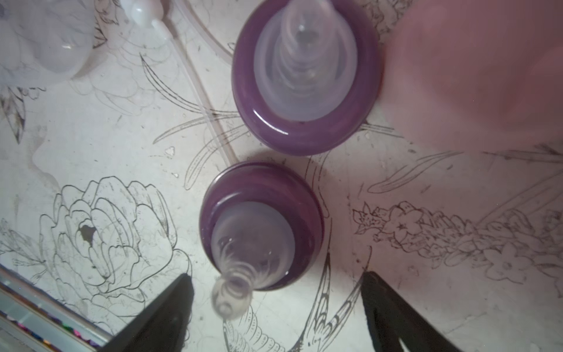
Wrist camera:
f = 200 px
Which is the closer of the two, point (x=148, y=245) or point (x=311, y=184)? Answer in a sentence. Point (x=311, y=184) is closer to the camera.
Which is the closer of the two, point (x=459, y=246) or point (x=234, y=294)? Answer in a sentence. Point (x=234, y=294) is closer to the camera.
What's the camera's distance to point (x=73, y=102)? (Unit: cm) Tell me briefly. 13.2cm.
In three-dimensional space, how far apart are point (x=234, y=294) and point (x=148, y=245)? (Unit: cm) Tell me briefly. About 10.4cm apart.
what is distance of point (x=129, y=194) to the camera
(Unit: cm) Answer in a sentence. I'd estimate 13.6cm.
the depth at point (x=110, y=72)? (Unit: cm) Tell me briefly. 12.4cm, roughly.
Tell me how far it is between point (x=129, y=194) and point (x=110, y=72). (Unit: cm) Tell me briefly. 7.4cm or so.
